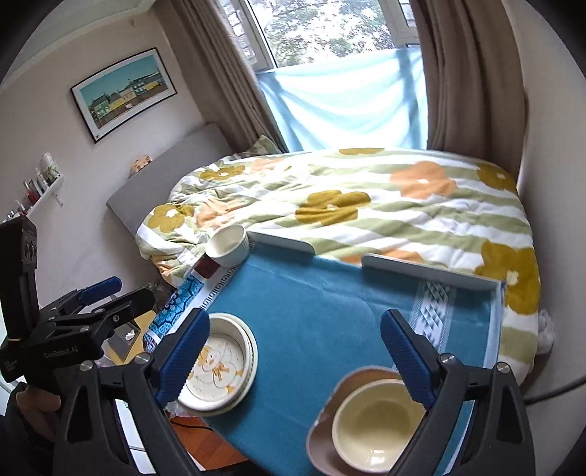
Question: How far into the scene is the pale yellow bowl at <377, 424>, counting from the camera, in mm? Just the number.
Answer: 184

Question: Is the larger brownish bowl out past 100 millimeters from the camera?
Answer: Yes

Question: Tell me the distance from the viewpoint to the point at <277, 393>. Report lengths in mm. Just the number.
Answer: 276

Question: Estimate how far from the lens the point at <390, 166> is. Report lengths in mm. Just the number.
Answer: 878

